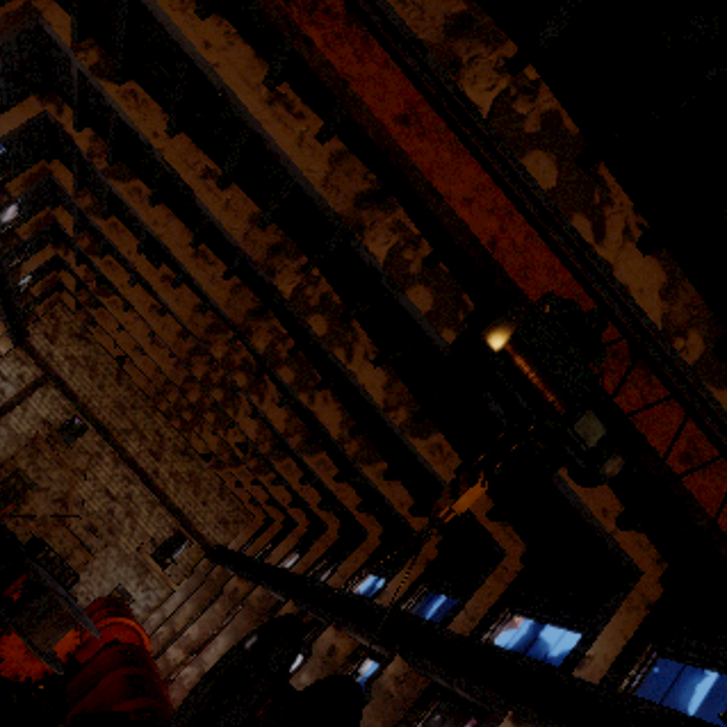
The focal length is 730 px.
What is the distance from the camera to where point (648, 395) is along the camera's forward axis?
7885mm

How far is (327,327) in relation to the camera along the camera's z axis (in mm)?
17525

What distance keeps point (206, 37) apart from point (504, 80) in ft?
20.0

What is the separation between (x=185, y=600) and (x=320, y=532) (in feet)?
30.3

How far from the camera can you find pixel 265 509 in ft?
127

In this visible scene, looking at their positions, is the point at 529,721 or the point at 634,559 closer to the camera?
the point at 529,721

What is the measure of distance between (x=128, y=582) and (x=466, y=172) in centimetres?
3812

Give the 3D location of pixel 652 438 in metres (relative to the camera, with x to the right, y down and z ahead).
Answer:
(2.96, 0.77, 7.81)

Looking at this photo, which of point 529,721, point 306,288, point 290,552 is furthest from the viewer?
point 290,552

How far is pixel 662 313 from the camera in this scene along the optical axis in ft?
31.3

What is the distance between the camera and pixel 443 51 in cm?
897

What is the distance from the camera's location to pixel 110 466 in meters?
40.6

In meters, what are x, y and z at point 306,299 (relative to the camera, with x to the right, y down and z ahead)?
(-1.43, -1.55, 17.44)

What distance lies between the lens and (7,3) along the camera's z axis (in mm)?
15923

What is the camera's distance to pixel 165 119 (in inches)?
664

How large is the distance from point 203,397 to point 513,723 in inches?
949

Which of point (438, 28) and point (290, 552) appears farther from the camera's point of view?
point (290, 552)

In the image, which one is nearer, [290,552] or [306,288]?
[306,288]

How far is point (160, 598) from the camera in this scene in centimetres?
4046

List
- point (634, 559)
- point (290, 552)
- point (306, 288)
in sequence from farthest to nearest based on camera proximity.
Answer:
point (290, 552)
point (306, 288)
point (634, 559)

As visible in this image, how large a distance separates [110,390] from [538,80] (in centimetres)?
3642

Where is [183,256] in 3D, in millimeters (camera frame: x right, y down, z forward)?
(-5367, -3175, 21066)

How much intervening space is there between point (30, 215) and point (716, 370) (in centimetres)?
2601
